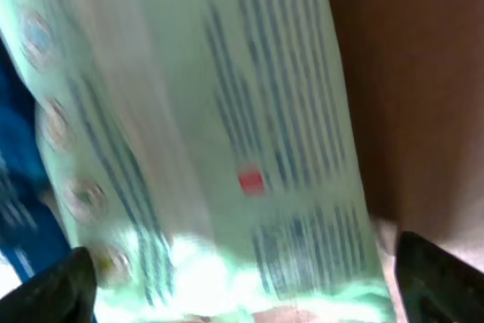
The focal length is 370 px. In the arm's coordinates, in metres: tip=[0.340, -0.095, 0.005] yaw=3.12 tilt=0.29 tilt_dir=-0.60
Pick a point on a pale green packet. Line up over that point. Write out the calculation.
Pale green packet: at (164, 24)
Spot straight below the gripper: (233, 273)
Error right in the picture ≈ -0.011 m
Error up in the picture ≈ 0.061 m
Picture right, in the arm's axes = (cos(yaw), sin(yaw)) = (cos(3.12), sin(3.12)) = (-1.000, 0.022)
Picture up, in the arm's axes = (-sin(yaw), cos(yaw)) = (-0.022, -1.000)
Move = error right × picture right + error up × picture up = -0.011 × (-1.000, 0.022) + 0.061 × (-0.022, -1.000) = (0.010, -0.061) m
Target = tip + move = (0.340, -0.095) + (0.010, -0.061) = (0.350, -0.156) m
Length of the move = √(0.010² + (-0.061)²) = 0.062 m
Already lined up (within 0.02 m)? 0.062 ≥ 0.02, so no
